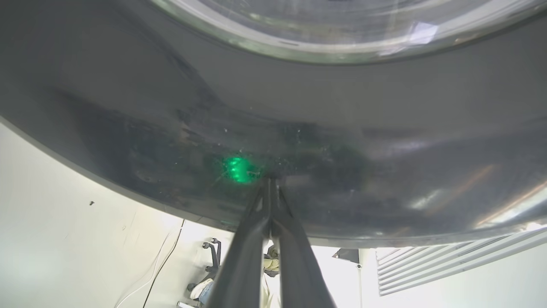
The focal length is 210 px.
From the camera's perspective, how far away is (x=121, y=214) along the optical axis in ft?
2.339

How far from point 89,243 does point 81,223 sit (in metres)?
0.084

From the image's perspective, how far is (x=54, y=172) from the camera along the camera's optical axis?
1.455ft

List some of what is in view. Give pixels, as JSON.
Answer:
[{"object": "washing machine door", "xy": [299, 119]}, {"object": "clear glass window", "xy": [342, 25]}]

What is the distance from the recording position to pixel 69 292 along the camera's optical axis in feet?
1.774

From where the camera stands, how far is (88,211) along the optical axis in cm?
56.5

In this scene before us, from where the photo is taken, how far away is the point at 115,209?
0.682 metres

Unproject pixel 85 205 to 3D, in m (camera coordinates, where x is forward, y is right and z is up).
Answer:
(0.550, -0.513, -0.110)

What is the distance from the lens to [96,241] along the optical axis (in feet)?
2.037

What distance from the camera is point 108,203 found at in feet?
2.103

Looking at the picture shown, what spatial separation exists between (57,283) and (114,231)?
0.693ft

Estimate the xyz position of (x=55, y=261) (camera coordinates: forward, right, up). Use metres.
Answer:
(0.486, -0.539, -0.239)

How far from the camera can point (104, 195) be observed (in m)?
0.617
